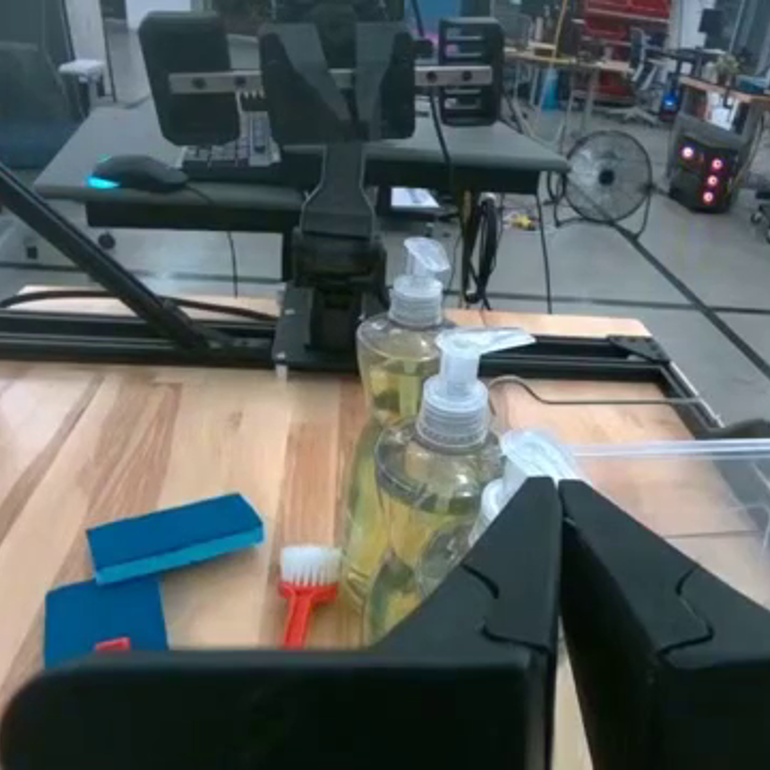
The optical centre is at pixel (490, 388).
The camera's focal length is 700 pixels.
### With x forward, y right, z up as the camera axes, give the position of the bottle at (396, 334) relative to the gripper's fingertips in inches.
[10.3, -2.3, 1.9]

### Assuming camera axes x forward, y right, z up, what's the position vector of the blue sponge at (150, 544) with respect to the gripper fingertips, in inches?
[13.4, -9.0, -3.2]

